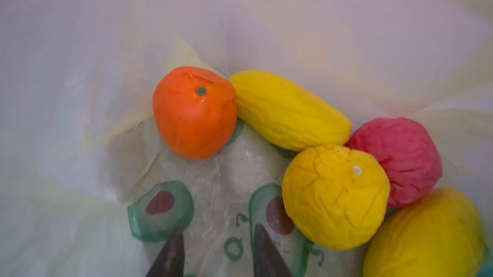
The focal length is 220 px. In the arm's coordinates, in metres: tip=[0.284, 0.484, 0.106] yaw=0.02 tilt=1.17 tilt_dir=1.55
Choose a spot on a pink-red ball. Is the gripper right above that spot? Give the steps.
Pink-red ball: at (398, 160)
Where the gripper would land: (202, 266)
Offset right in the image: about 0.141 m
Offset up in the image: about 0.055 m
Image right, in the arm's axes = (cos(yaw), sin(yaw)) = (cos(0.02), sin(0.02)) = (1.000, 0.020)
Image up, in the arm's axes = (-sin(yaw), cos(yaw)) = (-0.020, 1.000)
Move = offset right * image right + offset up * image up = 0.141 * (1.000, 0.020) + 0.055 * (-0.020, 1.000) = (0.140, 0.058) m
Goal = tip + move = (0.284, 0.484) + (0.140, 0.058) = (0.424, 0.542) m
Distance to move = sqrt(0.140^2 + 0.058^2) = 0.152 m
Lined up (within 0.02 m)? 0.152 >= 0.02, so no
